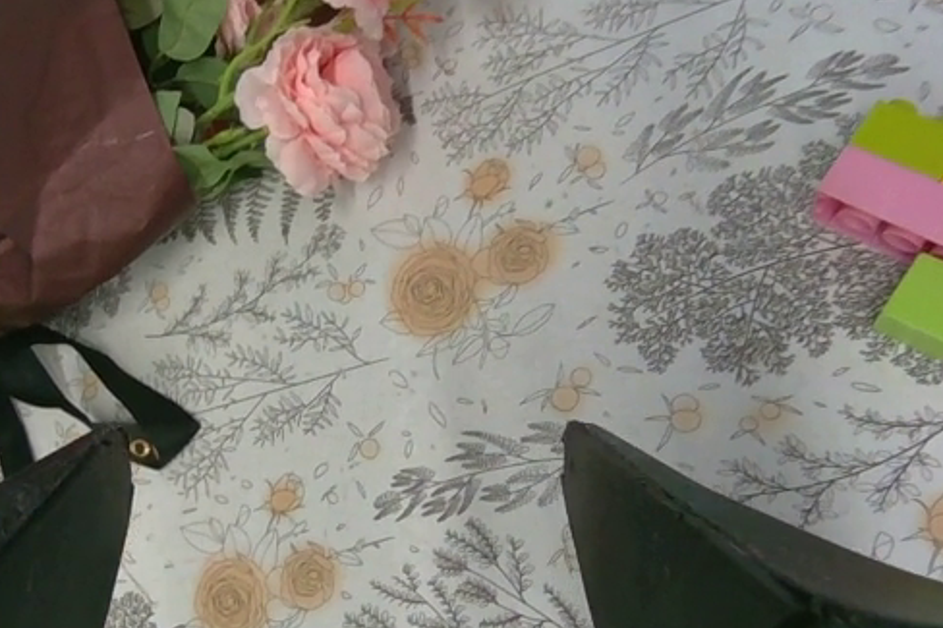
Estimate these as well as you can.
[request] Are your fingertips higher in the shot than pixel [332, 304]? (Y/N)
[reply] N
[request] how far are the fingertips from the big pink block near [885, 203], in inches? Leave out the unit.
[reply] 9.4
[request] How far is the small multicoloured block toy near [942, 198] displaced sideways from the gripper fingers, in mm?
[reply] 200 right
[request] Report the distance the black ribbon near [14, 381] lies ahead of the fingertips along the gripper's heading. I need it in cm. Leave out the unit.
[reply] 18.9
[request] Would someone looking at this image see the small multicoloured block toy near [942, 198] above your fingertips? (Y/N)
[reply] Y
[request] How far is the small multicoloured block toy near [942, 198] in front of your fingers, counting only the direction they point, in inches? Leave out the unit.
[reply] 5.2
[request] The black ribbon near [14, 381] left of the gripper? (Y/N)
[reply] Y
